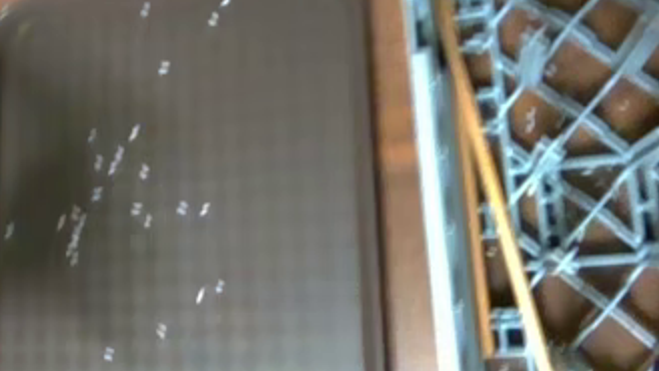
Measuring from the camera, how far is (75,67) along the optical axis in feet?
1.556

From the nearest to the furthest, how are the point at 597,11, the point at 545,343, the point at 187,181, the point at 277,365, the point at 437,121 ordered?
the point at 437,121 < the point at 545,343 < the point at 597,11 < the point at 277,365 < the point at 187,181

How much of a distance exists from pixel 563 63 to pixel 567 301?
139mm

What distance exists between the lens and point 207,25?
45.1cm

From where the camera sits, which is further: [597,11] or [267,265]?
[267,265]

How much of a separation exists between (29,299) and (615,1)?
1.427ft

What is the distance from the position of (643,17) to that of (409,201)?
171 mm

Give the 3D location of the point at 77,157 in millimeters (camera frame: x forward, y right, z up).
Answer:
(465, -182, 20)

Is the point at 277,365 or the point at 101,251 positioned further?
the point at 101,251

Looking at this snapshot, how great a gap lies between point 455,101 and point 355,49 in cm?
8.4

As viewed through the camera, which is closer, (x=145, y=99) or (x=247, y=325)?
(x=247, y=325)

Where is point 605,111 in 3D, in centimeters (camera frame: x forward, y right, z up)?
(37.7, 15.9, 4.3)

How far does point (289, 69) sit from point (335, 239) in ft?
0.385

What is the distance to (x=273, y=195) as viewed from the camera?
42.5 cm

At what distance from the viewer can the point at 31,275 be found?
18.26 inches

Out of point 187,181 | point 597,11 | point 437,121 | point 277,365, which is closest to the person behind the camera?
point 437,121

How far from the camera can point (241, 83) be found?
1.443 ft

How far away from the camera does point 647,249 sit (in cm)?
35.2

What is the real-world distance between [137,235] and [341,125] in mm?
160

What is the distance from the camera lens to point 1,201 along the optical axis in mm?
477

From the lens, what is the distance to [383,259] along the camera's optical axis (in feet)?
1.325

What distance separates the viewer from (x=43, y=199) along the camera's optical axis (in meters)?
0.468

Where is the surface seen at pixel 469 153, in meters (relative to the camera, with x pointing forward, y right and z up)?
(0.377, 0.081, 0.019)
